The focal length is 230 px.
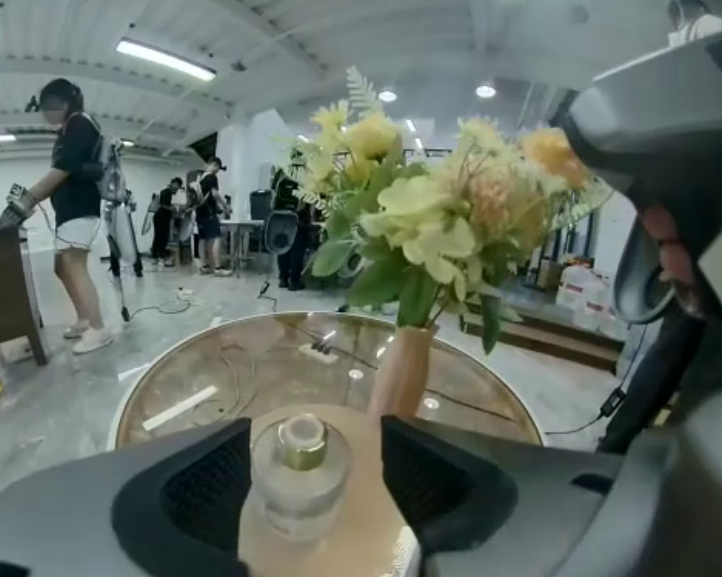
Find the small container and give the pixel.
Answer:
(302, 474)

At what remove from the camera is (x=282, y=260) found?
2.599 m

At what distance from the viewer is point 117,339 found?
904 millimetres

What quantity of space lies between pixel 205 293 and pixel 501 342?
2.739 meters

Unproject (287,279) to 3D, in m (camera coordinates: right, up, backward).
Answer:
(-0.872, 0.119, -2.660)

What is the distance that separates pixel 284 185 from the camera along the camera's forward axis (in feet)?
7.290

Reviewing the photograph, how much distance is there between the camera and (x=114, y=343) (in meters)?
0.855

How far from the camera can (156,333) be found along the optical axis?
108.8 centimetres

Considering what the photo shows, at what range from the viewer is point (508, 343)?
1.769m

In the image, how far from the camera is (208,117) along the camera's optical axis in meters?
3.024

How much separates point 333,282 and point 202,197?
2010 millimetres

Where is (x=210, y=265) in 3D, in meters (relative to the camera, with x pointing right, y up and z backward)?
(-2.136, 0.368, -2.872)

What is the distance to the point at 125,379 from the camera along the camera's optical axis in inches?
25.84
